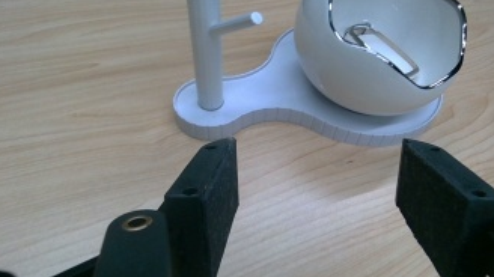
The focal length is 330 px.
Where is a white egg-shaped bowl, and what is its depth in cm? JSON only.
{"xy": [381, 24], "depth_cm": 29.7}
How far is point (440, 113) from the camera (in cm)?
31.3
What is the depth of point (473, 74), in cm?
36.1
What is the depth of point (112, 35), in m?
0.32
